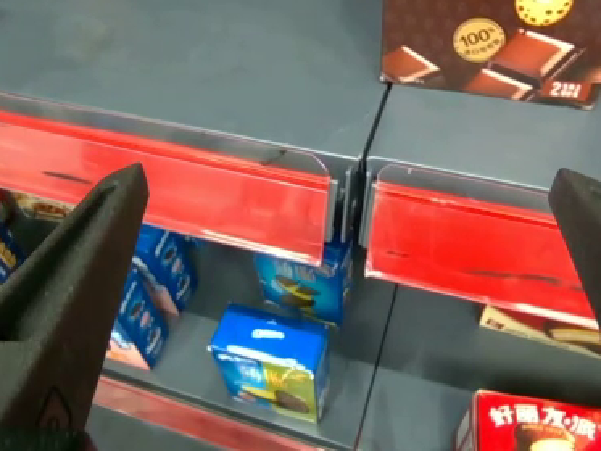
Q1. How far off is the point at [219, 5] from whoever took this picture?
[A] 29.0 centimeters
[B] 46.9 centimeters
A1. A

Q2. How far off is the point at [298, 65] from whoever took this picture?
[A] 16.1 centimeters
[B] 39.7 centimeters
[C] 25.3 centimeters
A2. C

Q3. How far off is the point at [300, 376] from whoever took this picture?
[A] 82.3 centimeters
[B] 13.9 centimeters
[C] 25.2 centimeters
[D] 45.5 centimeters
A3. D

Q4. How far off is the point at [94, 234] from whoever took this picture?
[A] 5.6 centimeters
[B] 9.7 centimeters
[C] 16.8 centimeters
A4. B

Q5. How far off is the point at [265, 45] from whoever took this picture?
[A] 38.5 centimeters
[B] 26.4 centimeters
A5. B

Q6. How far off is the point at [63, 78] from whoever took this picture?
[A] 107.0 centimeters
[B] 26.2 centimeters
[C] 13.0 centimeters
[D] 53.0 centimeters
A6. B

